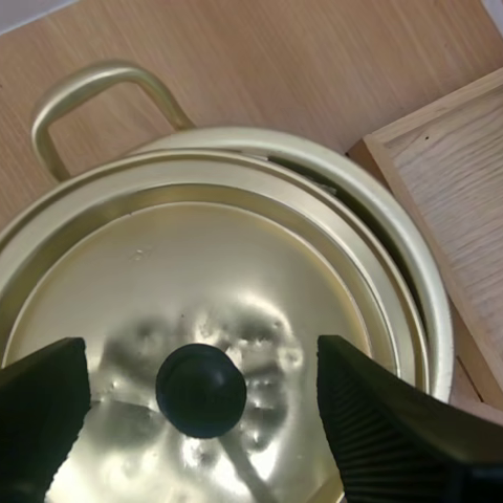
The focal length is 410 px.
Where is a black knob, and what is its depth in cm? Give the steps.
Location: (201, 390)
Edges: (169, 355), (232, 427)
Size in the image = sqrt((232 - 169)**2 + (427 - 355)**2) = 96 px
Actual size ~ 2.9 cm
Distance = focal length * actual size / size in the image = 410 * 2.9 / 96 = 12.4 cm
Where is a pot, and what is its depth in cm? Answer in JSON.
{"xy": [245, 241], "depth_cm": 15.7}
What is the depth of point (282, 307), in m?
0.15
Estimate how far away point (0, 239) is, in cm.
14.1
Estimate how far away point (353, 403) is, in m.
0.09
